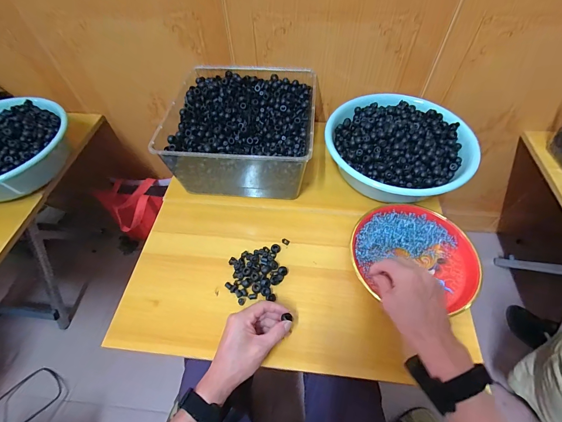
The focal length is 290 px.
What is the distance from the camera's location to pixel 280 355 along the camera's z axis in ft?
1.484

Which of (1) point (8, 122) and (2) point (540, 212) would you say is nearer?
(1) point (8, 122)

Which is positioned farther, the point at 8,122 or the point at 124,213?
the point at 124,213

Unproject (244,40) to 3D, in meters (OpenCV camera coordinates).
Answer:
(-0.078, -0.365, 0.616)

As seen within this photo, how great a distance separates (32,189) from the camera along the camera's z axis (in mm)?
651

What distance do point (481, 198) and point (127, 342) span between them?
1.049 metres

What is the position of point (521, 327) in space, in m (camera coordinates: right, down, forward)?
(0.739, 0.358, 0.880)

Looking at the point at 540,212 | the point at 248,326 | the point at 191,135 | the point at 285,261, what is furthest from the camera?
the point at 540,212

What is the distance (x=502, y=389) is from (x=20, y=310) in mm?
1517

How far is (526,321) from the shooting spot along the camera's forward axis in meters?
0.880

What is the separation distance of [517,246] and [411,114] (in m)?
0.735

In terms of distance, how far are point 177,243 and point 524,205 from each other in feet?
3.534

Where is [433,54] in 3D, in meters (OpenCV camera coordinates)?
(0.317, -0.325, 0.596)

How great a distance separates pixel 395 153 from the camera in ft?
1.796

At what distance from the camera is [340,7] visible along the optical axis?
1.790ft

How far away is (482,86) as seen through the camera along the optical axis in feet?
2.109

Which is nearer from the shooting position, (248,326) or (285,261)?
(248,326)

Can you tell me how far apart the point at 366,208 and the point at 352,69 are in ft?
1.026

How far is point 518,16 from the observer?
527 mm

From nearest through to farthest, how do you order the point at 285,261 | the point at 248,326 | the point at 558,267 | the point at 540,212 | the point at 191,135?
the point at 248,326 < the point at 285,261 < the point at 191,135 < the point at 558,267 < the point at 540,212

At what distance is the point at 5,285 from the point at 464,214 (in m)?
1.632

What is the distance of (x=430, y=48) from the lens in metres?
0.587

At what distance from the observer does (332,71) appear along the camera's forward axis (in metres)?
0.653
